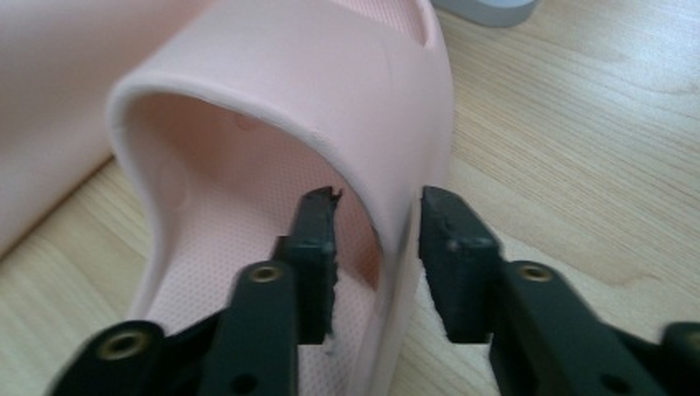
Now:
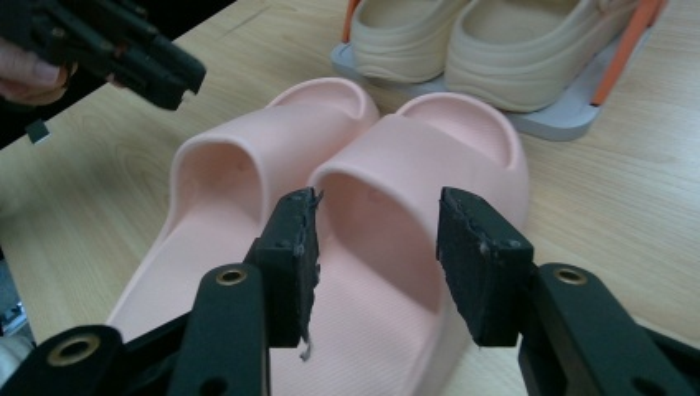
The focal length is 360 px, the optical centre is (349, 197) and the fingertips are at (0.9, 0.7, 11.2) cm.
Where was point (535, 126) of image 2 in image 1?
[465, 3]
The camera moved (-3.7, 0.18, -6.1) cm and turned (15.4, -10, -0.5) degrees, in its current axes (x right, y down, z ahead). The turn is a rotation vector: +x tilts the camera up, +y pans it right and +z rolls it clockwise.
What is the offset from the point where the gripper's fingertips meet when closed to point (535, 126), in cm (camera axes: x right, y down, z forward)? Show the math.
Match in image 1: (465, 3)
Lens distortion: small
Corrected for the turn = (465, 3) rotated by (-15.4, 10, 0.5) degrees = (525, 107)
Shift in y = 107 - 126 = -19 px
Pixels from centre = 107 - 197 = -90 px
Depth = (focal length × move down - pixels from centre × move ahead) / shift = (360 × 0.18 - (-90) × (-6.1)) / (-19) = (64.8 - 549) / (-19) = -484.2 / (-19) = 25.5 cm
Right of the camera = (x - centre x) × depth / focal length = (535 - 349) × 25.5 / 360 = 13.2 cm
Down from the camera = (y - centre y) × depth / focal length = (126 - 197) × 25.5 / 360 = -5.0 cm
Offset = (right, down, depth) - fingertips = (13.2, -5.0, 25.5) - (0.9, 0.7, 11.2) = (12.3, -5.7, 14.3) cm
Would the fingertips close on that exact spot? no
